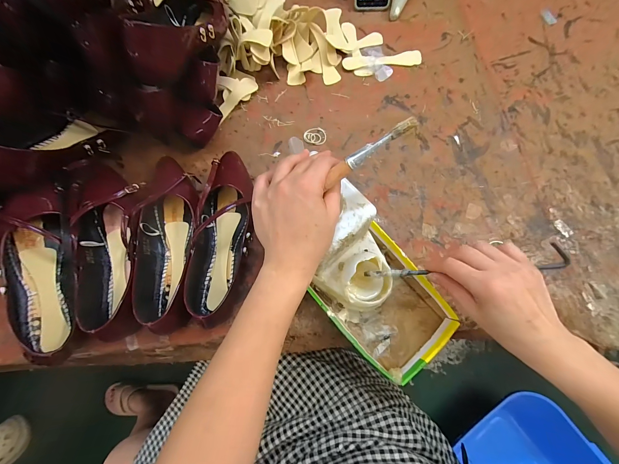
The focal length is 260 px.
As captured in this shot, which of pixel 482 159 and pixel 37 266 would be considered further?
pixel 482 159

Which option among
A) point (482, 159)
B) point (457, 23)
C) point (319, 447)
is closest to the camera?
point (319, 447)

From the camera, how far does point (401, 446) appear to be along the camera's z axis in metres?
0.345

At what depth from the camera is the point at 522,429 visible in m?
0.899

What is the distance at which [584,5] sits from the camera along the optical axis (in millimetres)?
581

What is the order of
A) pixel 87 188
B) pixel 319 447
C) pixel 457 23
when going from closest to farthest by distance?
pixel 319 447
pixel 87 188
pixel 457 23

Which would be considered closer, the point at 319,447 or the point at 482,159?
the point at 319,447

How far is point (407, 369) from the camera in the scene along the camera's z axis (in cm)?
33.4

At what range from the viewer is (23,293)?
0.344 meters

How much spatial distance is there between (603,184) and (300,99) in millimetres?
537

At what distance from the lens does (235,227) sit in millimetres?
413

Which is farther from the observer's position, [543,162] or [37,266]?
[543,162]

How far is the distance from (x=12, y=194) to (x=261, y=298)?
382 millimetres

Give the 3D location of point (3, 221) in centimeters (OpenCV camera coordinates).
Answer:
(-40.7, -1.4, 35.0)

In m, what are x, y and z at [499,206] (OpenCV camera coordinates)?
(0.313, -0.042, 0.435)

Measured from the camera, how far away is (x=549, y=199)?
0.426 metres

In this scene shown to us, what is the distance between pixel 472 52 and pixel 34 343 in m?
0.869

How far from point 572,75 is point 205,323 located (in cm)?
78.9

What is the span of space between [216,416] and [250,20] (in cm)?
59.2

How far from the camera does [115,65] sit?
358 mm

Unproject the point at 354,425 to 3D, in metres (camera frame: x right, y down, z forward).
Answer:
(0.062, 0.267, 0.364)

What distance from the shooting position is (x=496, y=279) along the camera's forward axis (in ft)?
0.861

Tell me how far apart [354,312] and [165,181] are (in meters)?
0.351
